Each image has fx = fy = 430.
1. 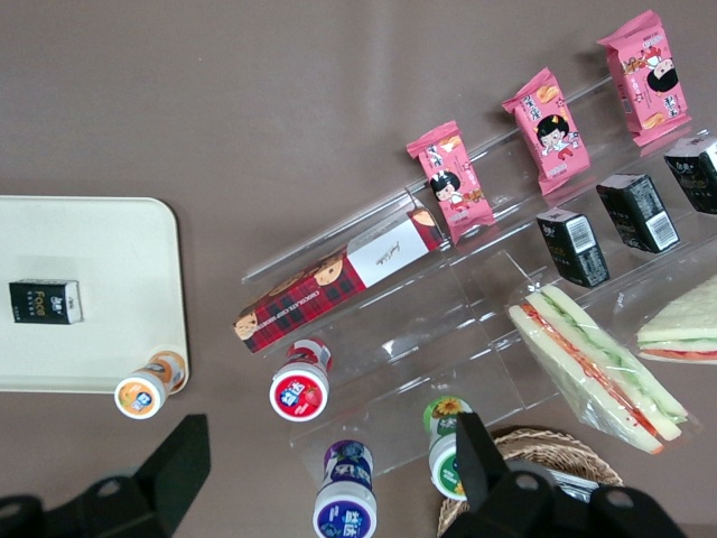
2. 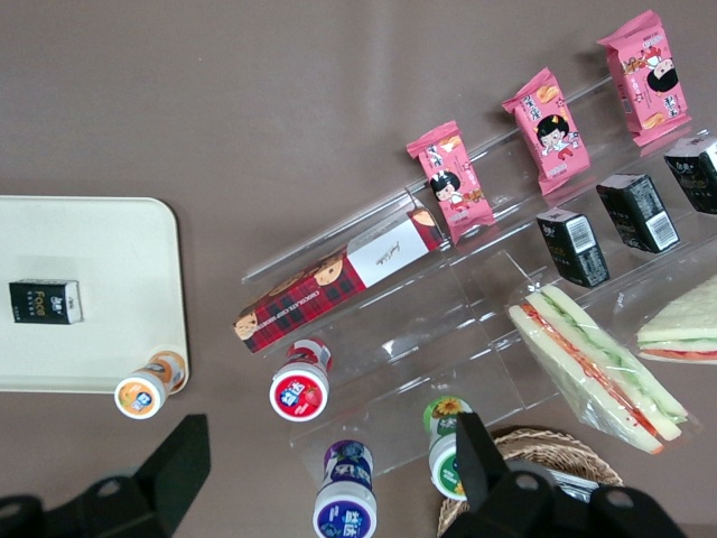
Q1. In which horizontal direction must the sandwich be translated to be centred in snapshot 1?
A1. left

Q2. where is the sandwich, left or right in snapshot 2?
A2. right

